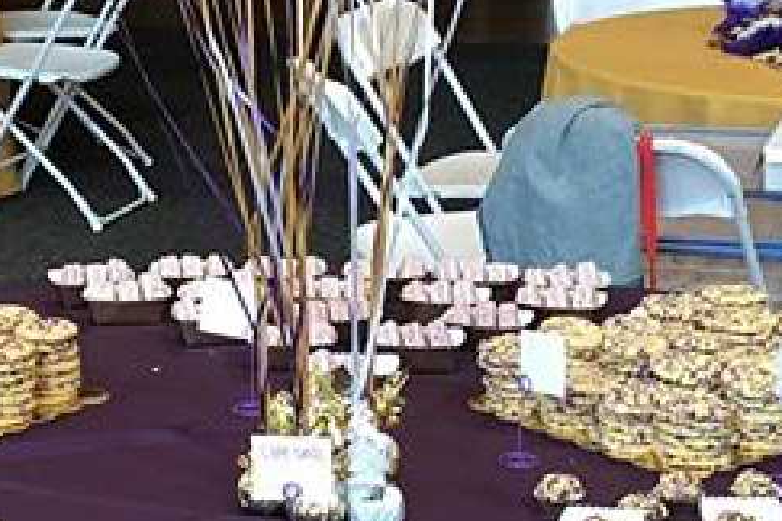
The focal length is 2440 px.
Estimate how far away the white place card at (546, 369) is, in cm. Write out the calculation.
Edges: (543, 329), (543, 397)
True size ≈ 7.0 cm
Apparent size = 397 − 329 = 68 px
Distance = focal length × true size ÷ apparent size = 2440 × 7.0 ÷ 68 = 251.2 cm
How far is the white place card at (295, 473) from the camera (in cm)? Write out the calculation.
Edges: (243, 478), (336, 478)
True size ≈ 8.8 cm
Apparent size = 336 − 243 = 93 px
Distance = focal length × true size ÷ apparent size = 2440 × 8.8 ÷ 93 = 230.9 cm
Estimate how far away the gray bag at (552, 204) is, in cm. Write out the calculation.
Edges: (609, 103), (610, 285)
True size ≈ 26.4 cm
Apparent size = √((610 − 609)² + (285 − 103)²) = 182 px
Distance = focal length × true size ÷ apparent size = 2440 × 26.4 ÷ 182 = 353.9 cm
